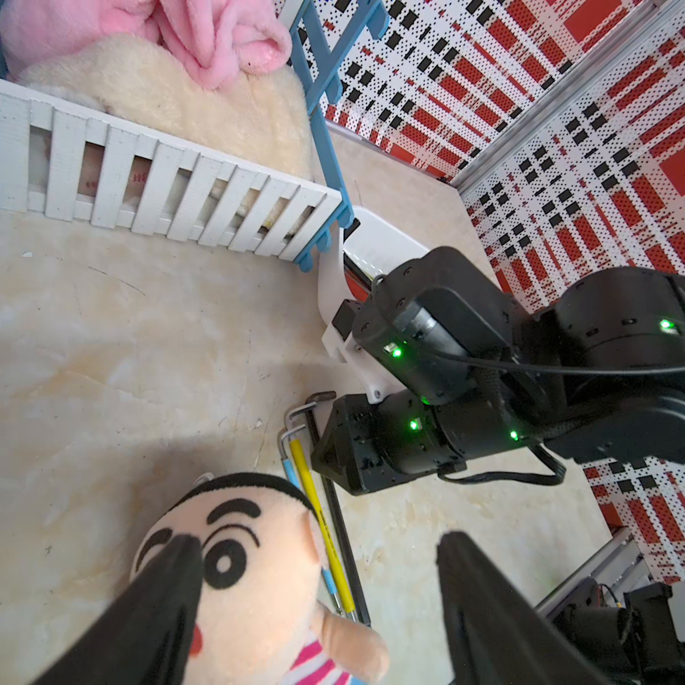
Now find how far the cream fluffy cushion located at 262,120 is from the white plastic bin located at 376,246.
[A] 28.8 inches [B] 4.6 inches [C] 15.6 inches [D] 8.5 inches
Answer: [D]
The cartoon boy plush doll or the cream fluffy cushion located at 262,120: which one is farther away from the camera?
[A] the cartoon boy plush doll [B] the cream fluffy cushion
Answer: [B]
